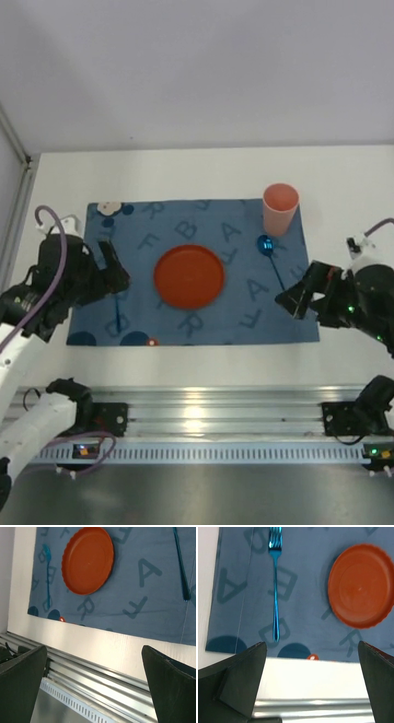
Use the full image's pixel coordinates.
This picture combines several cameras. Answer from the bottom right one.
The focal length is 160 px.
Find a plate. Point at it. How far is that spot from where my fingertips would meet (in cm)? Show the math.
Where the fingertips would meet: pixel (311, 645), depth ≈ 14.9 cm
Plate: pixel (362, 585), depth ≈ 34.9 cm
Forward = object depth - fingertip depth = 34.9 - 14.9 = 20.0 cm
Right of the fingertips ≈ 11.3 cm
Down from the fingertips ≈ -10.6 cm
Total distance = sqrt(forward^2 + right^2 + down^2) = sqrt(20.0^2 + 11.3^2 + (-10.6)^2) = 25.3 cm
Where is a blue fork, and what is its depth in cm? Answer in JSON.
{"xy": [275, 588], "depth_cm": 30.0}
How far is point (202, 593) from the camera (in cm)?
26.8
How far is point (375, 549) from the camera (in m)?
0.336
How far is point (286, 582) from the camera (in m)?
0.304
